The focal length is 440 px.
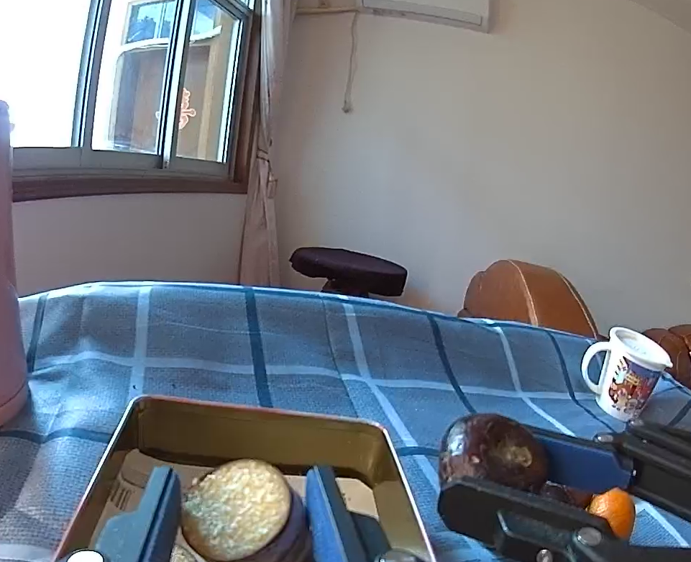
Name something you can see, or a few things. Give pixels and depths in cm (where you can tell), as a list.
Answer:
- dark halved fruit [248, 534]: 9.6 cm
- white printed mug [625, 375]
- open rectangular tin [388, 451]: 23.2 cm
- blue plaid cloth [399, 350]: 44.8 cm

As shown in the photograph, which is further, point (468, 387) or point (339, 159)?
point (339, 159)

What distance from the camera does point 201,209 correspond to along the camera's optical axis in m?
1.977

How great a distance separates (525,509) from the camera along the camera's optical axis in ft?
0.339

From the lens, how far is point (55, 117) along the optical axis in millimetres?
1100

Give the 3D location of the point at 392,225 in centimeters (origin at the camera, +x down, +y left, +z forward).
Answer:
(-32.9, -28.6, 259.2)

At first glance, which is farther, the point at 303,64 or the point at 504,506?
the point at 303,64

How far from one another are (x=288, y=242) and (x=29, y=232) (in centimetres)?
178.5

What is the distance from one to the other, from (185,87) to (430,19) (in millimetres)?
1531

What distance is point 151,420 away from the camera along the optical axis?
0.744ft

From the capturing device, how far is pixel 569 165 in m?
2.328

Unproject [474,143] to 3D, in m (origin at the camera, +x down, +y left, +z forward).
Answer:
(-0.813, -0.774, 2.425)

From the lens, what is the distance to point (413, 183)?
8.299 feet

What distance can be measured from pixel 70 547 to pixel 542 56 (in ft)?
9.619

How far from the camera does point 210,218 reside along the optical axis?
207.6 cm

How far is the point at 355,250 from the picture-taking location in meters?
2.649

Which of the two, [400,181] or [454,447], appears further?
[400,181]

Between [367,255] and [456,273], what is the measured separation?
562 millimetres
